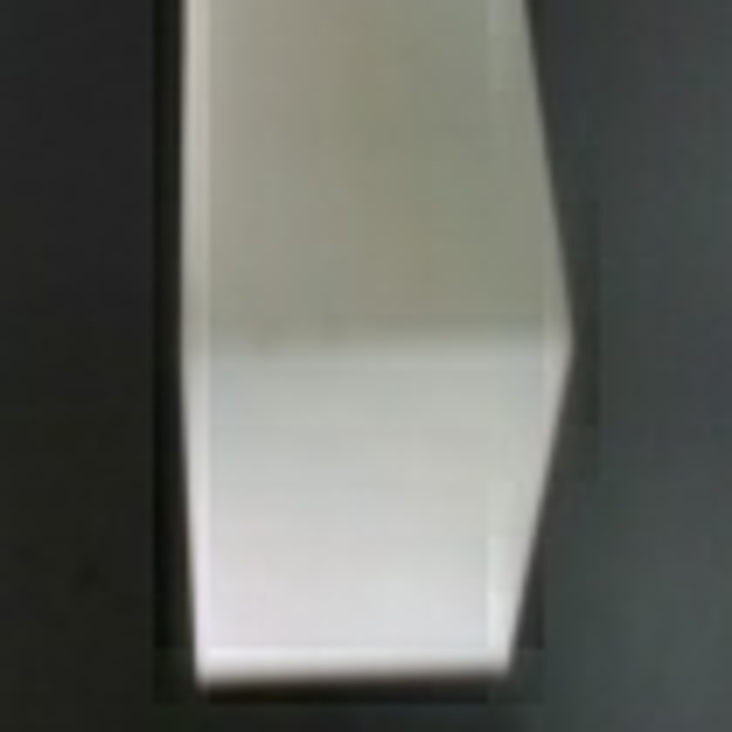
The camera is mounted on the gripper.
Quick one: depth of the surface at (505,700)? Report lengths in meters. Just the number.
0.377
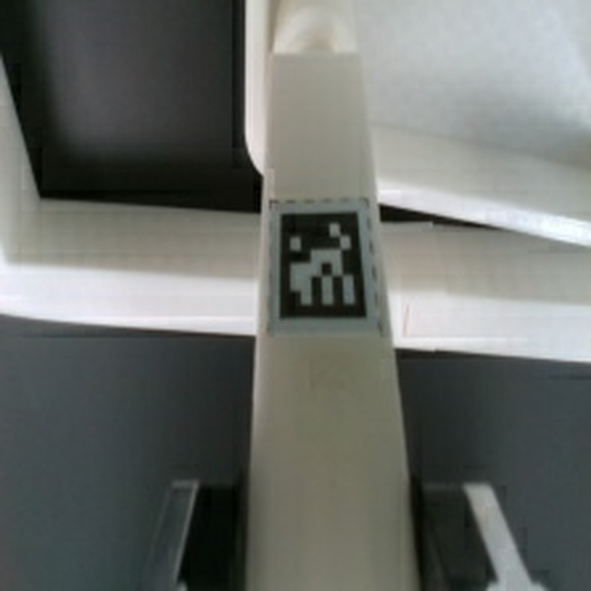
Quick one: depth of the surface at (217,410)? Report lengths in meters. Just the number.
0.278
